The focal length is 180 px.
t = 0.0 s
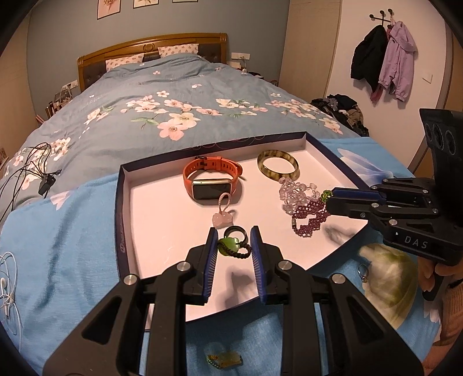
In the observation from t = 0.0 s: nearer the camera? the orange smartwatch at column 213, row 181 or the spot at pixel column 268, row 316 The spot at pixel column 268, row 316.
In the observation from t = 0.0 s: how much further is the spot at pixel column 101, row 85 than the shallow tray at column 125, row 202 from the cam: 0.831 m.
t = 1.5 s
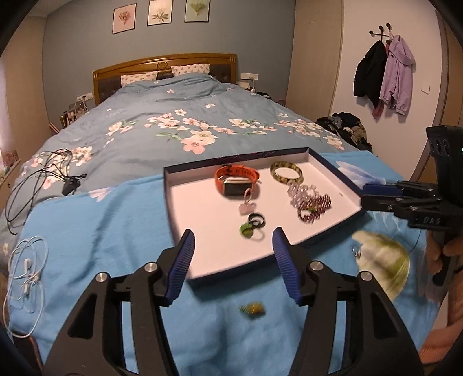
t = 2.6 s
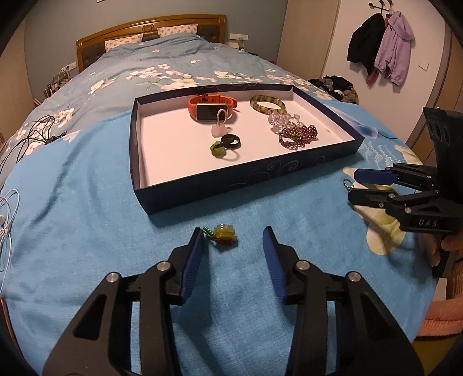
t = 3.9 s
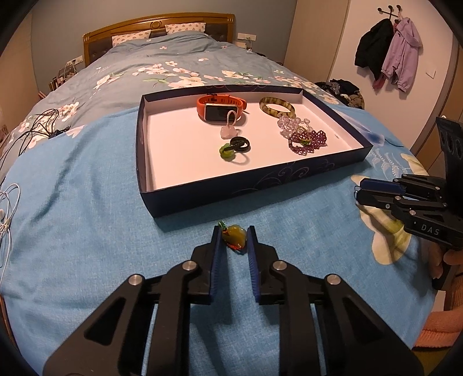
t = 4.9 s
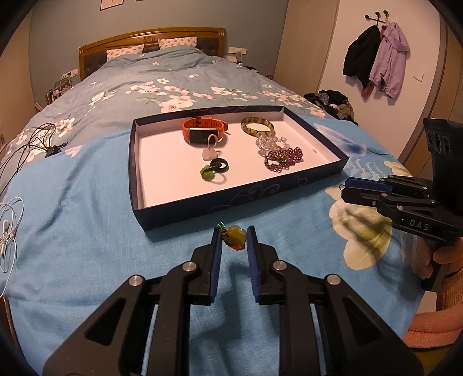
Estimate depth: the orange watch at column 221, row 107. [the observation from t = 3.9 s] 0.210 m.
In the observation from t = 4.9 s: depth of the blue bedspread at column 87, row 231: 0.134 m.
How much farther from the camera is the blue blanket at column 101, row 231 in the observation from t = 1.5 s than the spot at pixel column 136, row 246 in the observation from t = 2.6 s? 0.072 m.
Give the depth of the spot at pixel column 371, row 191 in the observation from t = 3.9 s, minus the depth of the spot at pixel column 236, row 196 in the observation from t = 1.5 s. -0.123 m.
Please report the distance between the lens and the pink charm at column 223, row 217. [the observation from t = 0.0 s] 0.179 m.
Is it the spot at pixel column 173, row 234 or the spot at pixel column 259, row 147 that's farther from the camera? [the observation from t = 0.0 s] The spot at pixel column 259, row 147.
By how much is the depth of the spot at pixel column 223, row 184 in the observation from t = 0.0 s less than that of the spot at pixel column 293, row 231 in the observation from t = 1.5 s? 0.032 m.
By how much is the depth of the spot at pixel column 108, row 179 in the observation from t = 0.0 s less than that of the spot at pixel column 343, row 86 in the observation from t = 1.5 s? 1.225 m.
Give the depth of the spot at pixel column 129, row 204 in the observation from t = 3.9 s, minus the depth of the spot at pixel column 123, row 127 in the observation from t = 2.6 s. -0.076 m.
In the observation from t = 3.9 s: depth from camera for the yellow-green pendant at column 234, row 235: 0.121 m.
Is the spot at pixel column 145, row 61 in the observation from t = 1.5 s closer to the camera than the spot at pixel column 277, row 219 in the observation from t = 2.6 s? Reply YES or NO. NO.
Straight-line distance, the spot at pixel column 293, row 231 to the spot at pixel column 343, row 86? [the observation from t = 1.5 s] 2.016 m.
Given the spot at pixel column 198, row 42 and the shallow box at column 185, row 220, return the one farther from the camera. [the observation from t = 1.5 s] The spot at pixel column 198, row 42.
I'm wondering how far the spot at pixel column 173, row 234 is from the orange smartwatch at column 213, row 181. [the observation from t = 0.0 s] 0.069 m.
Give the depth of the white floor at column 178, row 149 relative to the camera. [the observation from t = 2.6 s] 0.189 m.
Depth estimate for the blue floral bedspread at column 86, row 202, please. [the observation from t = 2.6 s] 0.129 m.
